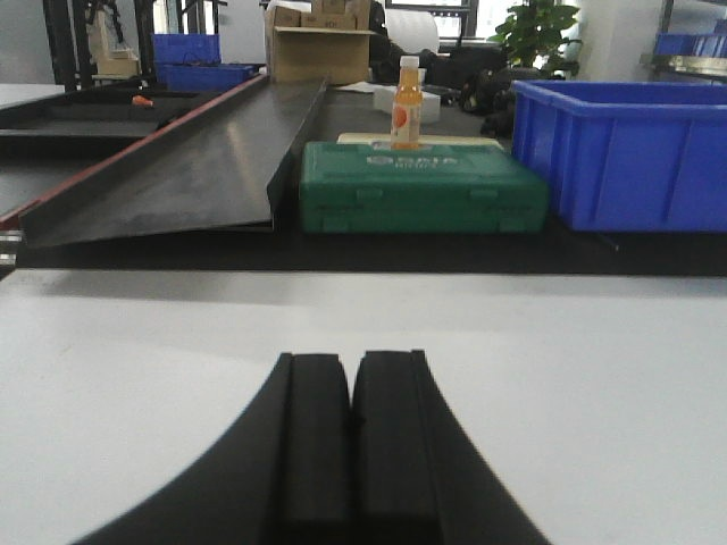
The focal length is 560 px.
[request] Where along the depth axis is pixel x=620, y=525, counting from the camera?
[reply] 37.4 centimetres.
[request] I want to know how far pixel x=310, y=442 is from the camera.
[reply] 8.8 centimetres.
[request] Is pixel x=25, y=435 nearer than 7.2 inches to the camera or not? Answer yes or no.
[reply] No.
